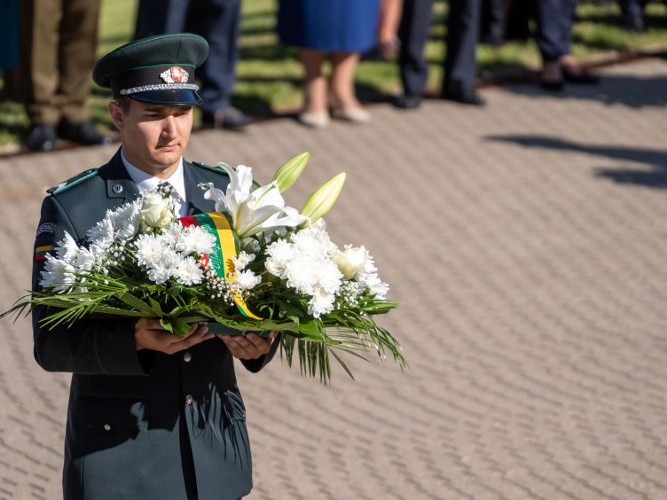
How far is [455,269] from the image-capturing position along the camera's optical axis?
47.2 feet

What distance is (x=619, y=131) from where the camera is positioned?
18.9 meters

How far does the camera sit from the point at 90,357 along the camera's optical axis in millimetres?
5993

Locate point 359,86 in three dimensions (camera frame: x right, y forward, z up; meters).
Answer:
(0.21, 20.49, 1.31)

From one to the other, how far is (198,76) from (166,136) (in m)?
13.0

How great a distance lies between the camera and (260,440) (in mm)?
10841

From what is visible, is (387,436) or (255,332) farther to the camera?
(387,436)

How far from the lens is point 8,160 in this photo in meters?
16.6

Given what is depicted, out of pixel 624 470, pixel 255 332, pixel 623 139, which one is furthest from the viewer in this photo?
pixel 623 139

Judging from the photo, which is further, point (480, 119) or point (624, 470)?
point (480, 119)

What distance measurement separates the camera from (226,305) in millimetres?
5682

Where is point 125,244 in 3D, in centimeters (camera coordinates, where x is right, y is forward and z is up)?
(-47, 578, 1)

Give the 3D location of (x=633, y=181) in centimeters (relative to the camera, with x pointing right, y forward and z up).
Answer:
(200, 1704, 46)

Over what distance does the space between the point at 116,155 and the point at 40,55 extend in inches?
402

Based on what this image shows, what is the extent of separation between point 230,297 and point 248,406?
5.78m

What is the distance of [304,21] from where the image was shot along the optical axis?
17.8 meters

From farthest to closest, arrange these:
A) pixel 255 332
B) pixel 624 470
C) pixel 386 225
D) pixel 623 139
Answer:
pixel 623 139 > pixel 386 225 > pixel 624 470 > pixel 255 332

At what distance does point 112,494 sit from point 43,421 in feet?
16.0

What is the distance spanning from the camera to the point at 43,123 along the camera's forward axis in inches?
660

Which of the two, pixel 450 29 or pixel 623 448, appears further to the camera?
pixel 450 29

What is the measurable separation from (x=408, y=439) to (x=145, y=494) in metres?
4.70

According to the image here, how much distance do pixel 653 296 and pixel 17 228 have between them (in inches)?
146

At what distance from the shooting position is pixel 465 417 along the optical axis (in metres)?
11.3
